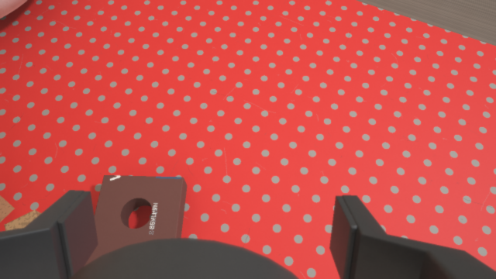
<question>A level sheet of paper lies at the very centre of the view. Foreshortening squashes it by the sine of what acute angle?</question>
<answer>approximately 62°</answer>
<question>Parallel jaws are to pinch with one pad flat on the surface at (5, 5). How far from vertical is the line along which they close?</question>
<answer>approximately 59°</answer>
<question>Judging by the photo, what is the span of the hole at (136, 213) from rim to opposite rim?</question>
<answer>approximately 22 millimeters</answer>
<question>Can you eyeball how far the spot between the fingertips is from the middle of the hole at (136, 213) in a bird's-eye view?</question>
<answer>approximately 78 millimeters</answer>
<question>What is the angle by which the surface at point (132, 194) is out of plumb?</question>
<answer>approximately 89°</answer>
